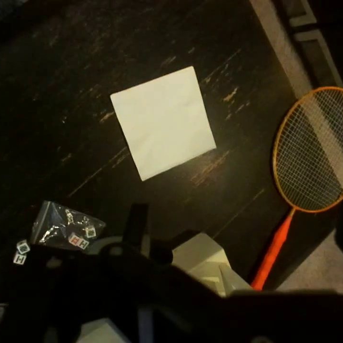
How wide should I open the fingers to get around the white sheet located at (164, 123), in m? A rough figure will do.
0.17 metres.
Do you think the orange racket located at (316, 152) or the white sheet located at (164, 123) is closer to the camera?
The white sheet.
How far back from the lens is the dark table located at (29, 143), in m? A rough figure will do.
0.58 metres.
